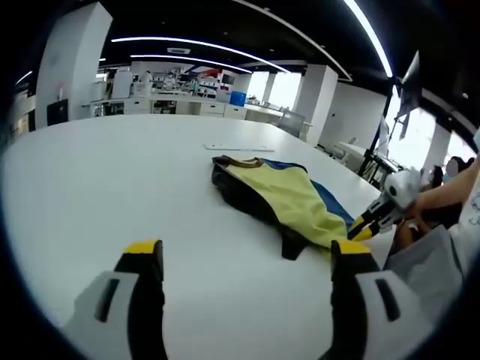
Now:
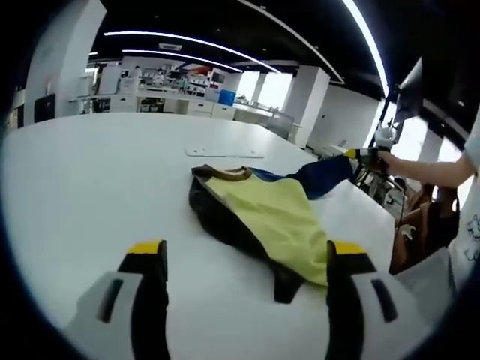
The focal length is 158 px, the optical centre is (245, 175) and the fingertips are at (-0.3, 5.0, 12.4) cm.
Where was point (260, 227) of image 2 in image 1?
[272, 200]
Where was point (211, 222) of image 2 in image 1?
[230, 196]
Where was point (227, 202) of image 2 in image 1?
[245, 181]
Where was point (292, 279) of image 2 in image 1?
[297, 239]
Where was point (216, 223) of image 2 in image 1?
[234, 197]
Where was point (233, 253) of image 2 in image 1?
[248, 219]
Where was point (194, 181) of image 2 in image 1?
[215, 167]
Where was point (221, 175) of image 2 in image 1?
[237, 163]
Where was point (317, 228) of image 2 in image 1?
[318, 201]
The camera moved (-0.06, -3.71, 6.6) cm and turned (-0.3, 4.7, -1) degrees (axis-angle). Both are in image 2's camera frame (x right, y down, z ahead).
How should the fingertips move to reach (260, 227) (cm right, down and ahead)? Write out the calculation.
Same point in image 1: (272, 200)
Lens distortion: small
Corrected for the turn = (272, 200) rotated by (0.3, -4.7, 1) degrees = (258, 199)
Parallax in y = 199 - 227 = -28 px
Pixels from centre = 199 - 175 = 24 px
Depth = (focal length * move down - pixels from centre * move ahead) / parallax = (158 * (-3.71) - 24 * 6.6) / (-28) = (-586.18 - 158.4) / (-28) = -744.58 / (-28) = 26.6 cm
Right of the camera ≈ 2.6 cm
Down from the camera ≈ 9.1 cm
Offset = (right, down, depth) - fingertips = (2.6, 9.1, 26.6) - (-0.3, 5.0, 12.4) = (2.9, 4.1, 14.2) cm
Between the fingers? no
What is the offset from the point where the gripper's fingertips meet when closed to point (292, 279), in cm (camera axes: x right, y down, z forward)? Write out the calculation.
Same point in image 1: (297, 239)
Lens distortion: too large to triangulate
Estimated depth ≈ 18.0 cm
Right of the camera ≈ 6.6 cm
Down from the camera ≈ 14.7 cm
Offset = (right, down, depth) - fingertips = (6.6, 14.7, 18.0) - (-0.3, 5.0, 12.4) = (6.9, 9.7, 5.6) cm
Between the fingers? no
